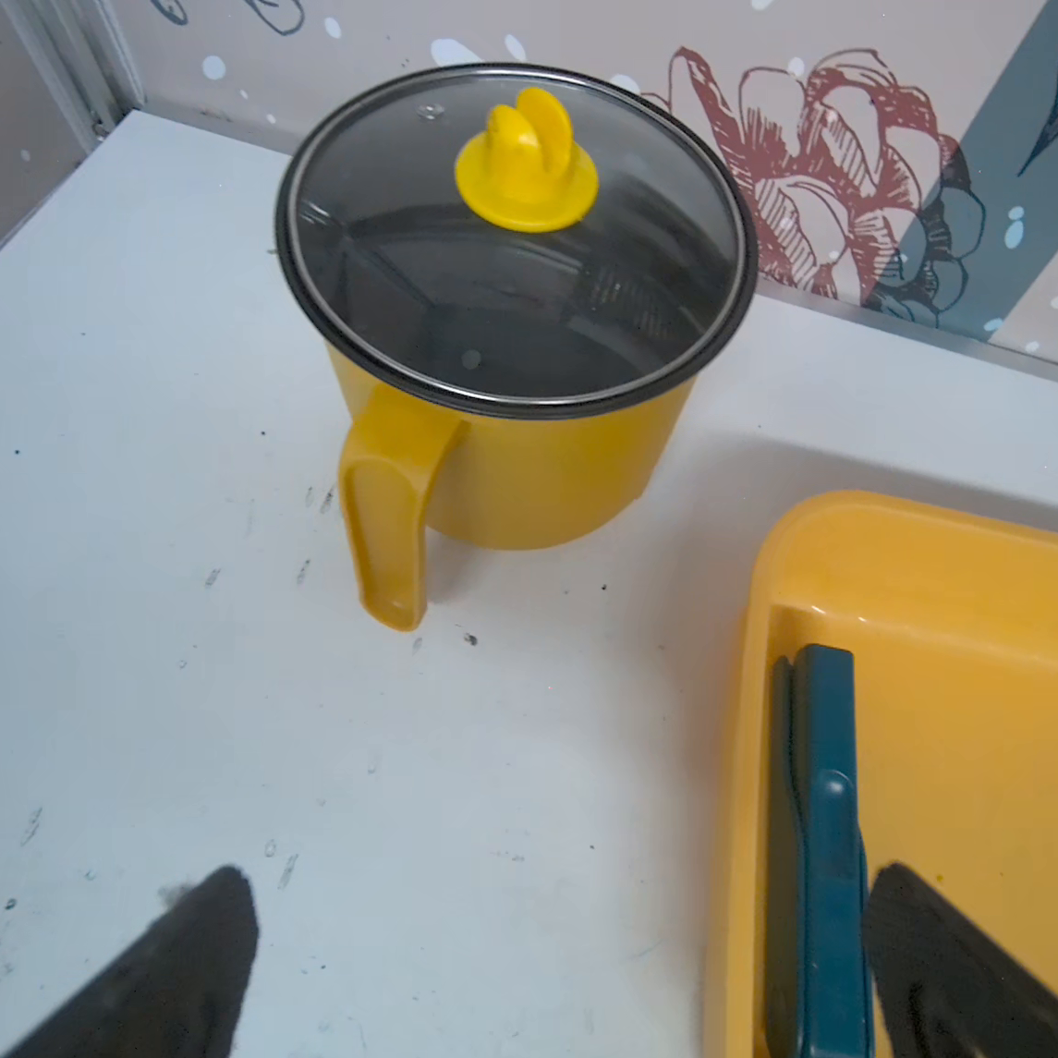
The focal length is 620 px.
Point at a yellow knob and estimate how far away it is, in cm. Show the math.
Position in the image: (526, 175)
Endpoints: (465, 200), (575, 142)
Size in pixels = √((575 − 465)² + (200 − 142)²) = 124 px
True size ≈ 4.0 cm
Distance from the camera = focal length × true size ÷ size in pixels = 620 × 4.0 ÷ 124 = 20.0 cm
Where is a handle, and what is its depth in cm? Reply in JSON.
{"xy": [403, 436], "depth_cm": 18.9}
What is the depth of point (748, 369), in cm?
36.9
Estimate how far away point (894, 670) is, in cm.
29.2
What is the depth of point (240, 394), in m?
0.327
